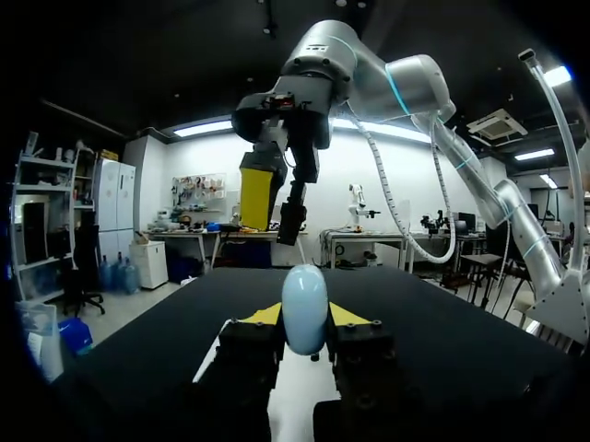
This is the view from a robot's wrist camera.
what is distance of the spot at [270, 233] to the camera 2.54 metres
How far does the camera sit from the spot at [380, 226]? 3.11 metres
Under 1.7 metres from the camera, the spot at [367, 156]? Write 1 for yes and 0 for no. 0
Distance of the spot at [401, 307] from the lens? 0.36 metres
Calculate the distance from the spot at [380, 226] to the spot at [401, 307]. 2.94 metres
